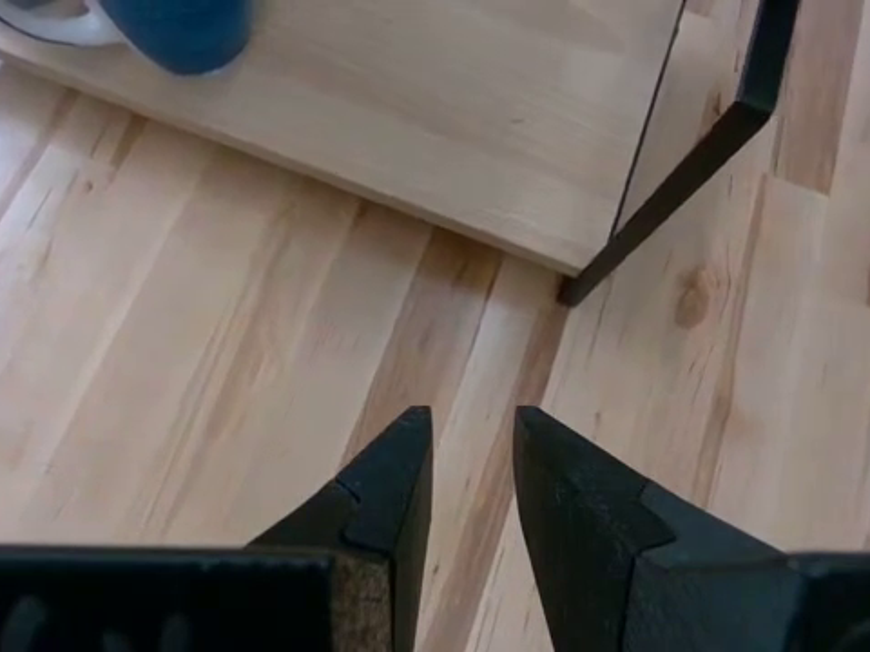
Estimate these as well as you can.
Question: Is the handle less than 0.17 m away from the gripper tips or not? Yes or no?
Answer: No

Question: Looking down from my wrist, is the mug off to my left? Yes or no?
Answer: Yes

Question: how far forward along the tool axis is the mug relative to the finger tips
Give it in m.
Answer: 0.202 m

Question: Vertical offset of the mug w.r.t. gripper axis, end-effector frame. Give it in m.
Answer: Up: 0.093 m

